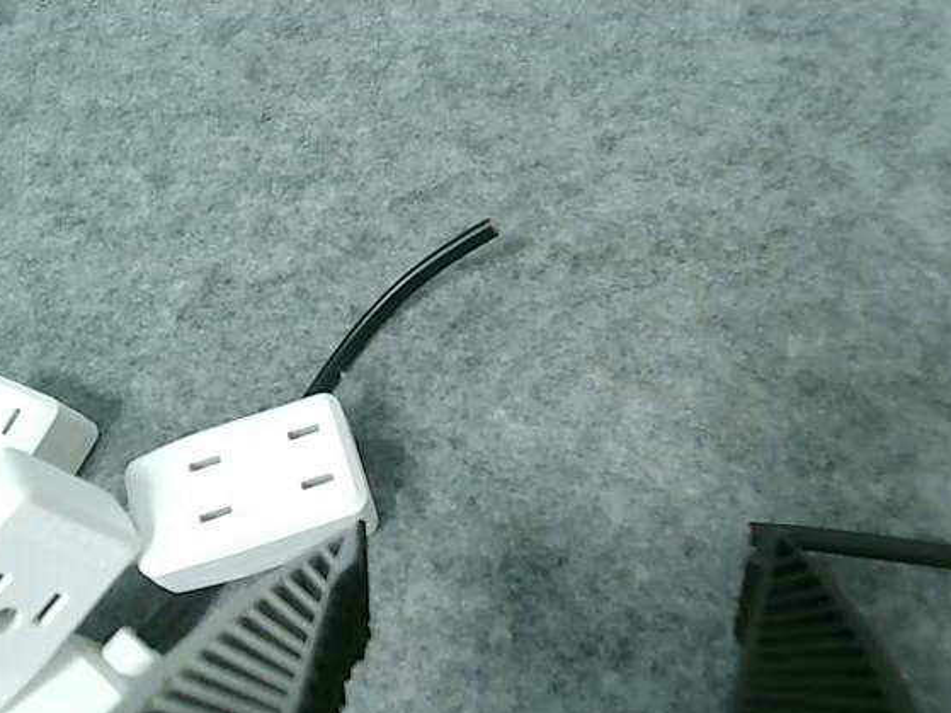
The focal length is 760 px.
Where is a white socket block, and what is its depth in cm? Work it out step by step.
Location: (237, 497)
Opposite edges: (139, 531), (359, 460)
Size in pixels = √((359 - 139)² + (531 - 460)²) = 231 px
True size ≈ 4.1 cm
Distance from the camera = focal length × true size / size in pixels = 760 × 4.1 / 231 = 13.5 cm
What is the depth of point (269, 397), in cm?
17.3
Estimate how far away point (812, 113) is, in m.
0.177
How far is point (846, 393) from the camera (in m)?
0.153
